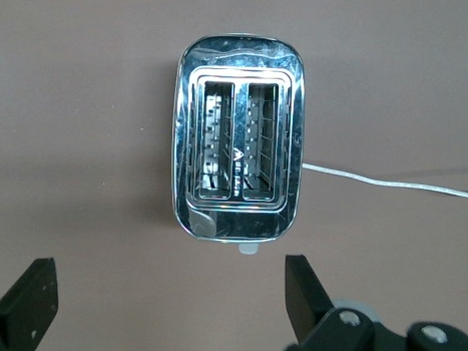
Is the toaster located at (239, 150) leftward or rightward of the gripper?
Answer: Right.
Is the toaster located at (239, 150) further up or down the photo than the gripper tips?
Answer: Up.
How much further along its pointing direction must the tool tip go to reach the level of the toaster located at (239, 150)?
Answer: 30.3 centimeters.
